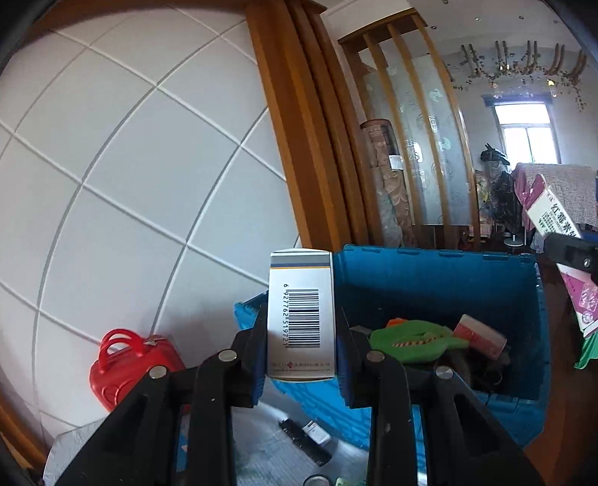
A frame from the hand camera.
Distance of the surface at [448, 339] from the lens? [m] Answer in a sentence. From where the picture was taken, the surface at [448, 339] is about 0.306 m away.
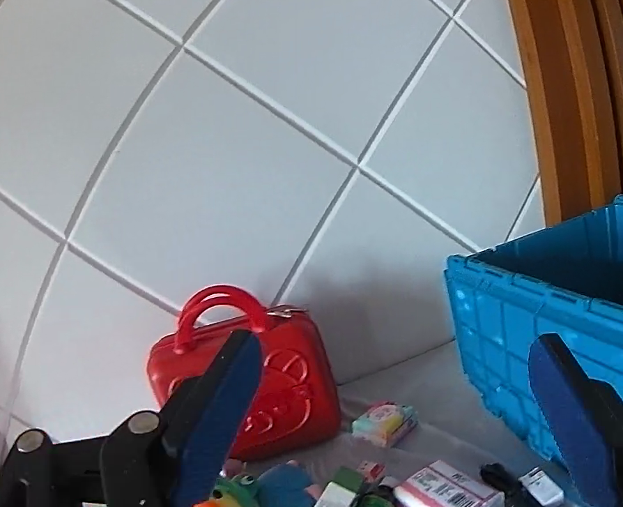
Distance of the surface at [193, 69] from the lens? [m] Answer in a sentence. From where the picture was taken, the surface at [193, 69] is about 0.714 m away.
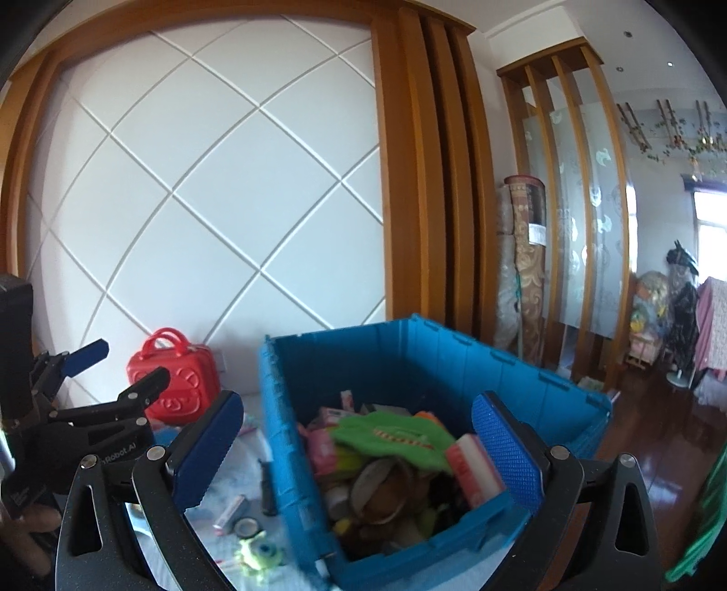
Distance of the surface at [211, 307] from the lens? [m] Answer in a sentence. From where the picture was taken, the surface at [211, 307] is about 0.835 m away.
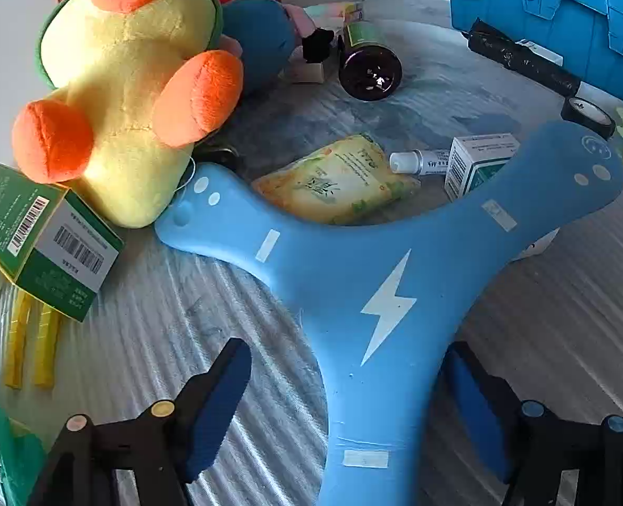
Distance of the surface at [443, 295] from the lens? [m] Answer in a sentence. From where the picture was taken, the surface at [443, 295] is about 0.100 m away.
